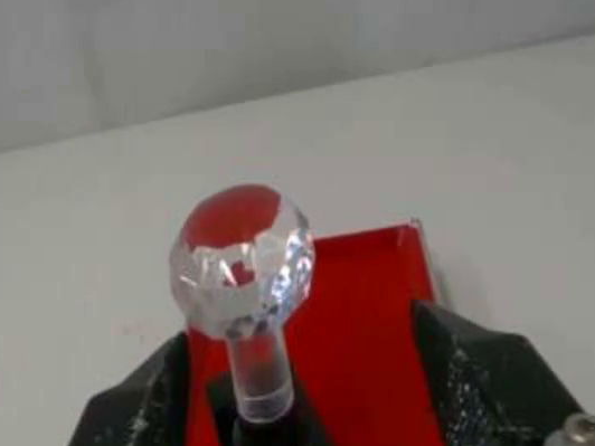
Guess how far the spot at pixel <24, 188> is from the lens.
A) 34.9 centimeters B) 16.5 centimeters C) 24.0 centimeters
A

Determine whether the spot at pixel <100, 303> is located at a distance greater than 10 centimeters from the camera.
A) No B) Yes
B

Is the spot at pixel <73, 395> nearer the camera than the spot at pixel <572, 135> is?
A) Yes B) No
A

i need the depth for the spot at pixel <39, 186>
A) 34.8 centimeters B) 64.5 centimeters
A

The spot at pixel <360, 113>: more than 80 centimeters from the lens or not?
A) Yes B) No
B

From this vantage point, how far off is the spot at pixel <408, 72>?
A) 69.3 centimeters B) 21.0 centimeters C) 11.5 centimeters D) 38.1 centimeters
D

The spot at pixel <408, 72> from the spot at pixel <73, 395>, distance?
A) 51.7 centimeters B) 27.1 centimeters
B

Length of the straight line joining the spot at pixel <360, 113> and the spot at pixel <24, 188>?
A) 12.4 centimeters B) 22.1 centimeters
B

